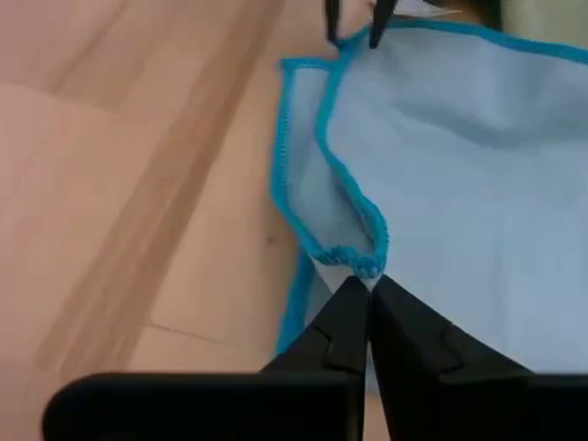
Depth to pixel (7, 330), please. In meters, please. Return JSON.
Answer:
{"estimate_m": 0.132}
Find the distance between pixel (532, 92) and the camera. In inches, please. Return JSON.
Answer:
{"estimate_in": 8.0}
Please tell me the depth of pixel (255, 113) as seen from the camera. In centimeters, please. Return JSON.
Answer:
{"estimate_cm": 19.0}
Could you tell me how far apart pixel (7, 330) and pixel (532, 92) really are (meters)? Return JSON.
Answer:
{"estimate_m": 0.253}
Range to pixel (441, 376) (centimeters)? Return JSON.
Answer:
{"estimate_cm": 5.5}
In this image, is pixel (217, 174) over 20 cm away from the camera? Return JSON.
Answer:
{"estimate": false}
